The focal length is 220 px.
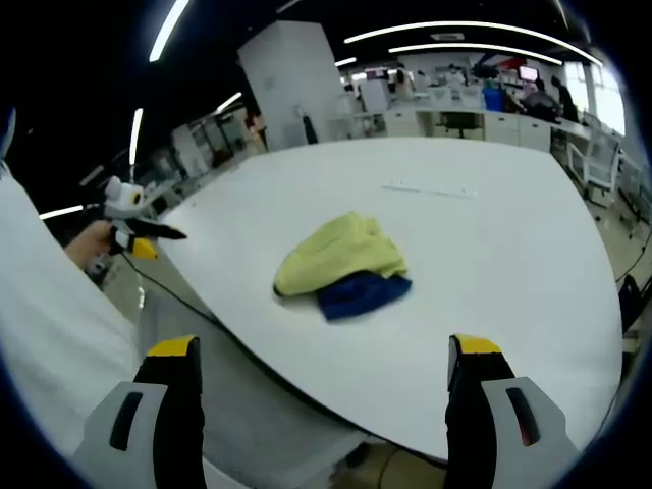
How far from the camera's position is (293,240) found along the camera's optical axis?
1.878 feet

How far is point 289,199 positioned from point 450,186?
56.2cm

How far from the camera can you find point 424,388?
21.5 cm

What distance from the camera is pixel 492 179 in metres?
0.508

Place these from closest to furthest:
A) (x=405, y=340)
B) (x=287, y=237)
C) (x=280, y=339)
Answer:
(x=405, y=340)
(x=280, y=339)
(x=287, y=237)

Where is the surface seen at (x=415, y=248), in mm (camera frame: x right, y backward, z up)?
(190, -417, -7)

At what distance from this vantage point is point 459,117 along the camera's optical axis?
2.312 meters

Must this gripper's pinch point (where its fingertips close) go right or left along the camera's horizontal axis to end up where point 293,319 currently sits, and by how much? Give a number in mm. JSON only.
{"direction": "left", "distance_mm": 63}

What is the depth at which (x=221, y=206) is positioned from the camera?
3.409ft

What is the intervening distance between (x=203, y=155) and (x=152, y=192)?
1.629 metres

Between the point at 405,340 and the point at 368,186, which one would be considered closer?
the point at 405,340

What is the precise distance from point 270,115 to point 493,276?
3.600 meters

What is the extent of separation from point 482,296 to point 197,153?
6.066 m

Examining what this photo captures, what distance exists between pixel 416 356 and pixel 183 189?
5901 millimetres

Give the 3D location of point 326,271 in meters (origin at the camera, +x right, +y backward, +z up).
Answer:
(0.007, -0.361, -0.045)

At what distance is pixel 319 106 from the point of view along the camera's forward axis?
268.5 centimetres

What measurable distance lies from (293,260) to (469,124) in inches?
131.33

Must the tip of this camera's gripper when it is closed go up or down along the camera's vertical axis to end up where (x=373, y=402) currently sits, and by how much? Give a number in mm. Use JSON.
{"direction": "down", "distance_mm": 153}

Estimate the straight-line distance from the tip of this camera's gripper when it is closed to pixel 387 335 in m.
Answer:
0.209

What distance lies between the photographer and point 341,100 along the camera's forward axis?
2337mm

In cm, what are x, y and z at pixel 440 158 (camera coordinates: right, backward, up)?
(46.3, -71.0, 33.8)

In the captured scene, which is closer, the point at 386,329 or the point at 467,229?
the point at 386,329

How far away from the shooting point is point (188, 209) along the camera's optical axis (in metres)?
1.307

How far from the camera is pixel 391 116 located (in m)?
2.059

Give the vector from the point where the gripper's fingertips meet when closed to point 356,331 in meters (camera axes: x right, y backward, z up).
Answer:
(0.042, -0.194, -0.083)

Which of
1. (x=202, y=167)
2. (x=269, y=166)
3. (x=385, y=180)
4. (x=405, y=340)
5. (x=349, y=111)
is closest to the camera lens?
(x=405, y=340)

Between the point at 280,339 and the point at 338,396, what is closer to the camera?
the point at 338,396
